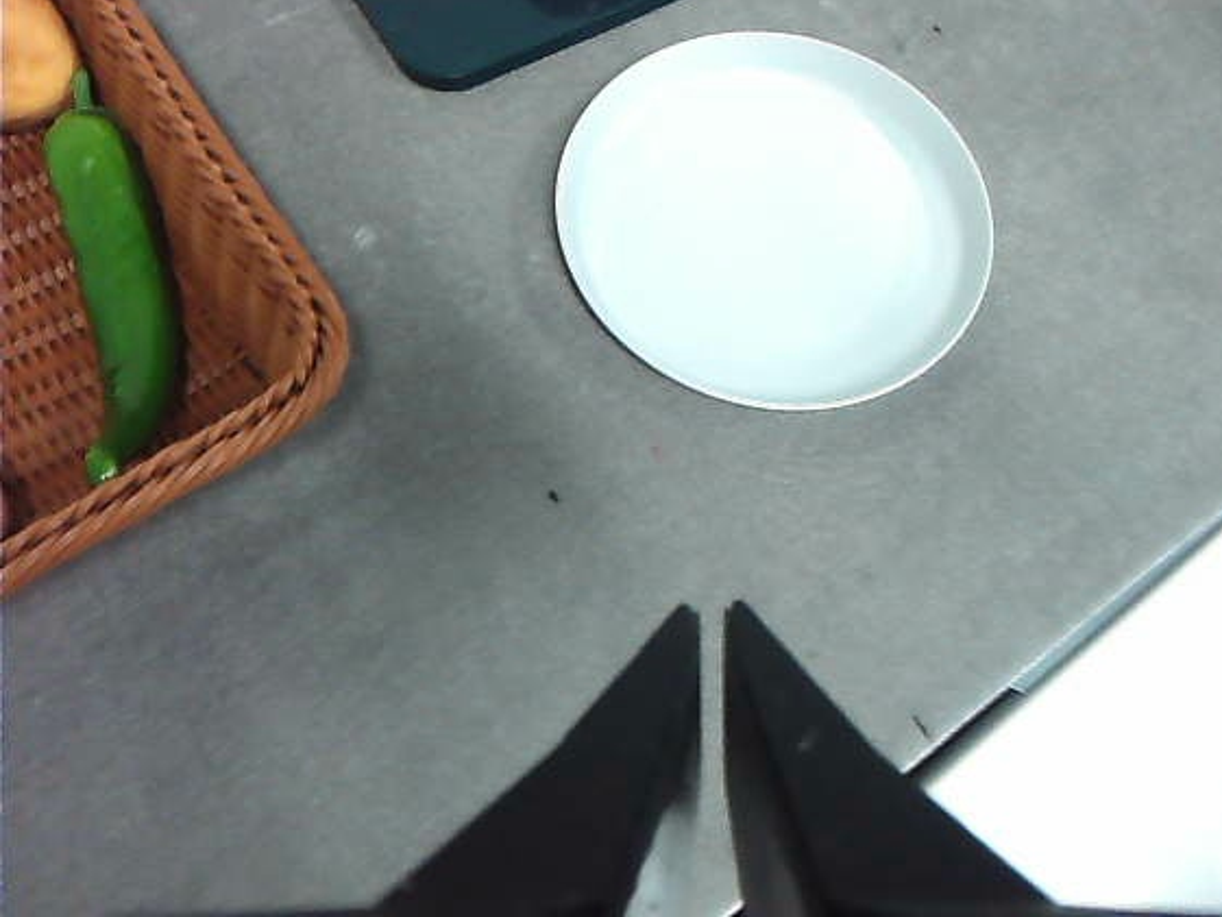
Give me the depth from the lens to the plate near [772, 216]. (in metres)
0.432

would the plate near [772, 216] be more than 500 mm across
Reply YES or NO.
NO

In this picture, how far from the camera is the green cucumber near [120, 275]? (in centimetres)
35.1

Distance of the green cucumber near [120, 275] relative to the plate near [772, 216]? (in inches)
9.9

